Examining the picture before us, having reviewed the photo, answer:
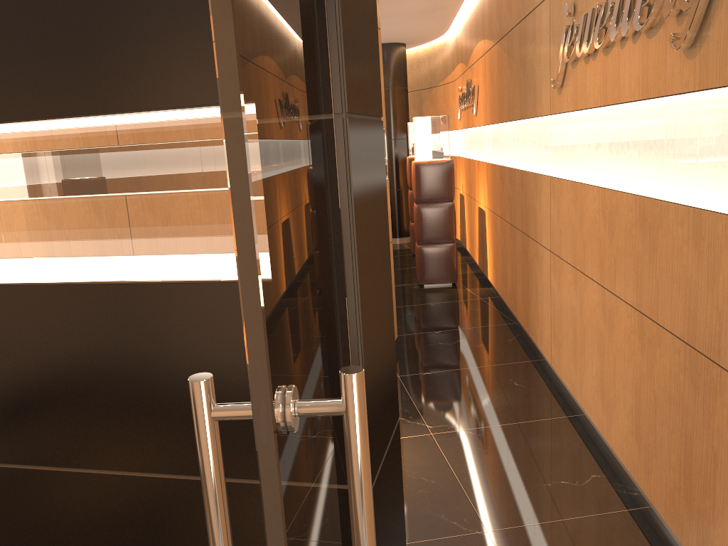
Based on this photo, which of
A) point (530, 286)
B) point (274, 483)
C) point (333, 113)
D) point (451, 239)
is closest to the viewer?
point (274, 483)

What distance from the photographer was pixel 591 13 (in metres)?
3.12

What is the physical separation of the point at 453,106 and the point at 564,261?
6452mm

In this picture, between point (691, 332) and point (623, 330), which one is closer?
point (691, 332)

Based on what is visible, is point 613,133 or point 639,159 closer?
point 639,159

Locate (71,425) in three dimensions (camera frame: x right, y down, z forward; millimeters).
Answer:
(-779, 406, 1678)

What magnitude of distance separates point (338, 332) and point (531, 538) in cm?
207

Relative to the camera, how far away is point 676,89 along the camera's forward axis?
7.70 ft

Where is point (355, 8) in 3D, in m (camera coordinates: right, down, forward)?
(-0.02, -0.60, 1.43)

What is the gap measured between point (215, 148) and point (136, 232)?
294 millimetres

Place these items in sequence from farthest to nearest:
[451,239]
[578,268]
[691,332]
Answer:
[451,239] → [578,268] → [691,332]

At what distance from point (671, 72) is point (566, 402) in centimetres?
239

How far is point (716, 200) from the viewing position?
2.11 m

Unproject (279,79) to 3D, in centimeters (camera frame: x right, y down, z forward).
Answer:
(-9, -21, 68)

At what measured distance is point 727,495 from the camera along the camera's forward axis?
83.9 inches

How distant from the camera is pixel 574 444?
358 cm

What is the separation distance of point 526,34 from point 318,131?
4.23 metres

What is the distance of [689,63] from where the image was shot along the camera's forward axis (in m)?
2.24

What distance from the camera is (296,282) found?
722 millimetres

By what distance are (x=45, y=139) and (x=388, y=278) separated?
36.7 inches

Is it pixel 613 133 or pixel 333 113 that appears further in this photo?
pixel 613 133

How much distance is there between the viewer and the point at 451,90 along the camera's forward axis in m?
9.97

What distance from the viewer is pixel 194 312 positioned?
1.52 meters
